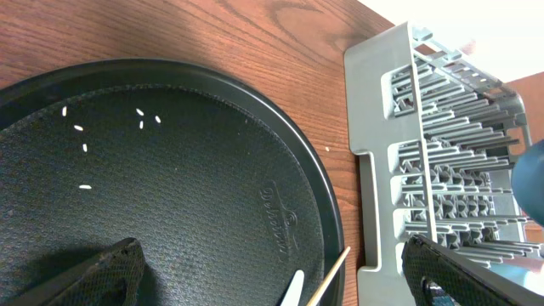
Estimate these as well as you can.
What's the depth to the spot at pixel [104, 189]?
0.208 metres

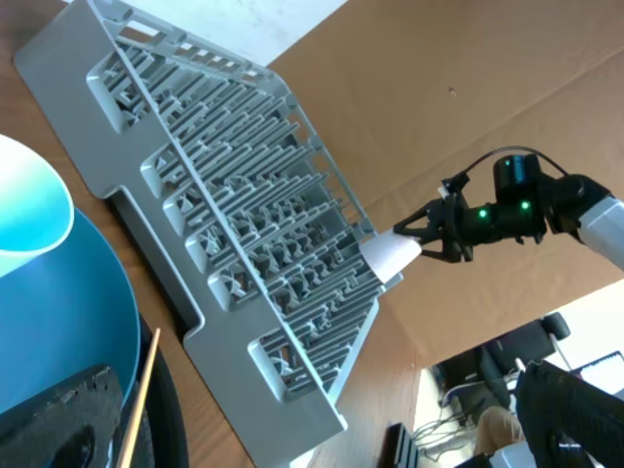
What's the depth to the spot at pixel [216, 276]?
0.386 metres

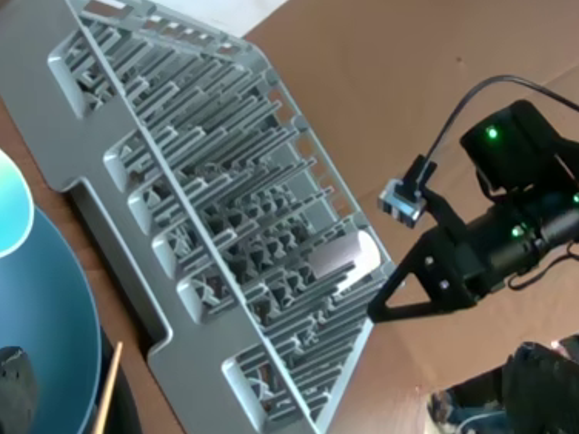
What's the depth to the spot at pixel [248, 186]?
0.657 metres

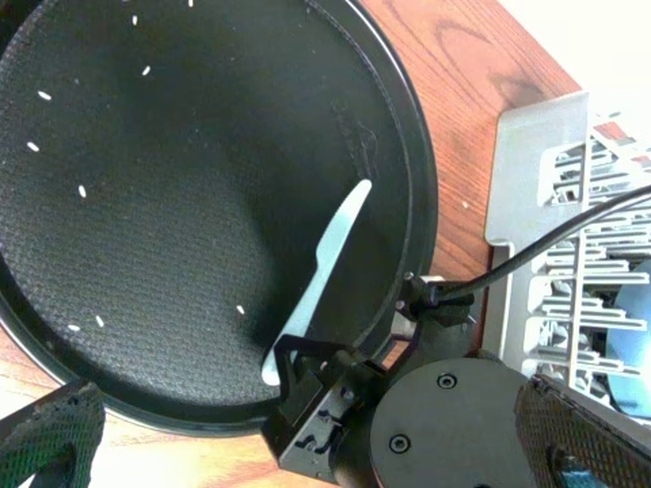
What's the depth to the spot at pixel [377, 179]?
0.396 metres

